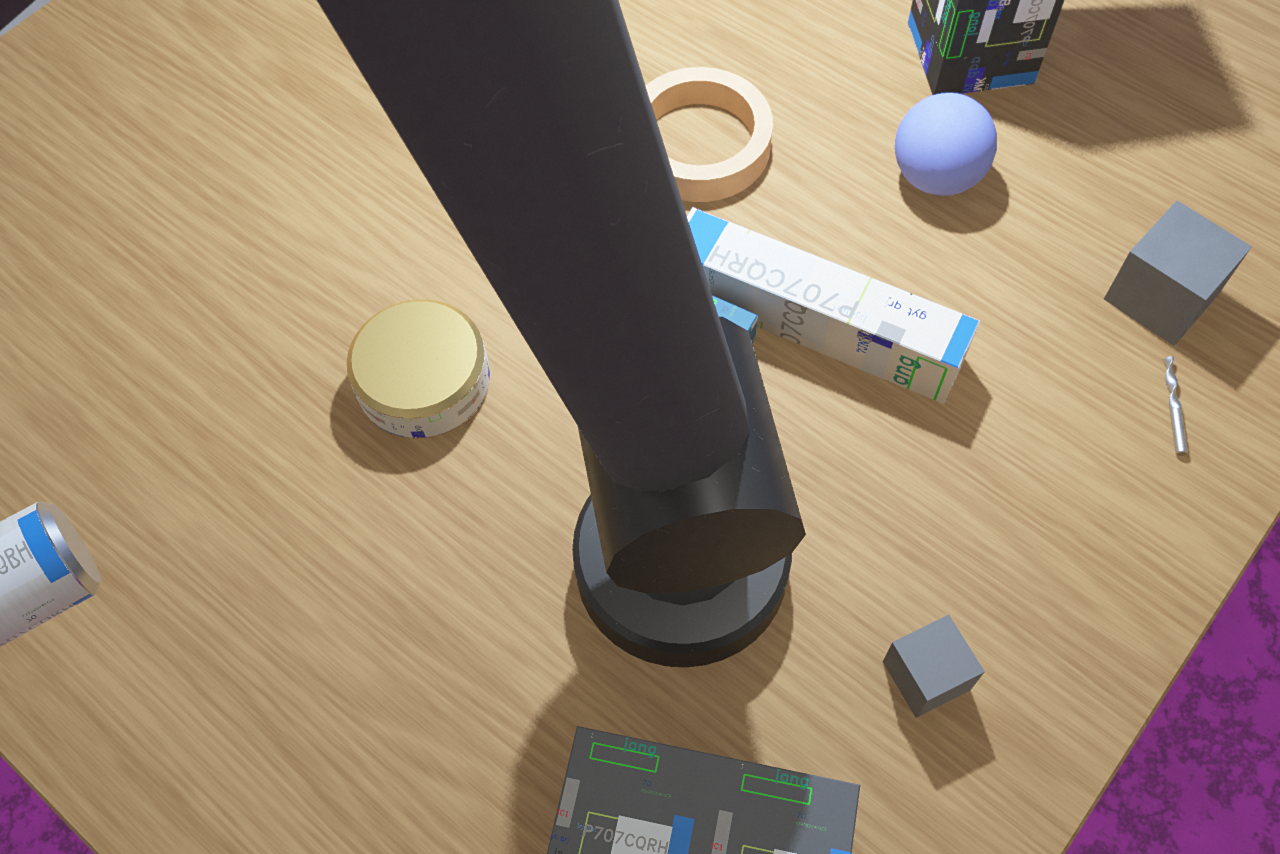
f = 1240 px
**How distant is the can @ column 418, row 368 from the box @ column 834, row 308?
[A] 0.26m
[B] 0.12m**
[A] 0.26m

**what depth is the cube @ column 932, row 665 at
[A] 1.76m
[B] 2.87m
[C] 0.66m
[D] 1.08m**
[C] 0.66m

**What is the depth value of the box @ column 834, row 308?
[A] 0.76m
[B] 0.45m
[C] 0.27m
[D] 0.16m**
[A] 0.76m

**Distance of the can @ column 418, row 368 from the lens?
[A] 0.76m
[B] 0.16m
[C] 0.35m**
[A] 0.76m

